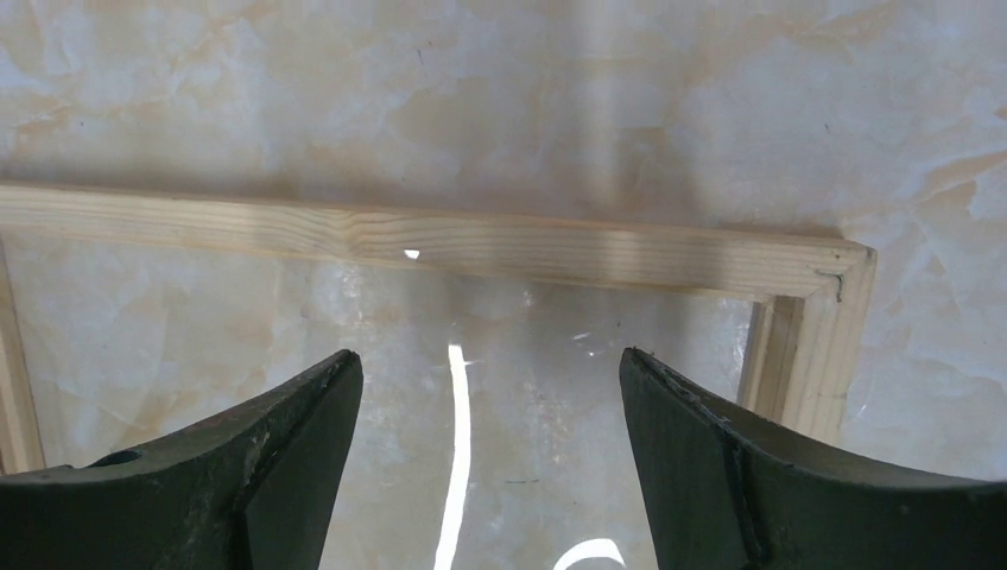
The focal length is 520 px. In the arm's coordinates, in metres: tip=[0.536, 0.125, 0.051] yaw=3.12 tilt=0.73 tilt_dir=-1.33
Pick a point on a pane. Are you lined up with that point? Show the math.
Pane: pixel (165, 331)
Spot straight below the gripper: (509, 336)
Offset right in the picture ≈ -0.142 m
Offset up in the picture ≈ -0.007 m
Picture right, in the arm's axes = (cos(yaw), sin(yaw)) = (cos(3.12), sin(3.12)) = (-1.000, 0.022)
Picture up, in the arm's axes = (-sin(yaw), cos(yaw)) = (-0.022, -1.000)
Move = offset right × picture right + offset up × picture up = -0.142 × (-1.000, 0.022) + (-0.007) × (-0.022, -1.000) = (0.142, 0.004) m
New position = tip + move = (0.536, 0.125) + (0.142, 0.004) = (0.678, 0.129) m
Distance to move = √(0.142² + 0.004²) = 0.142 m
Lined up (within 0.02 m)? 0.142 ≥ 0.02, so no
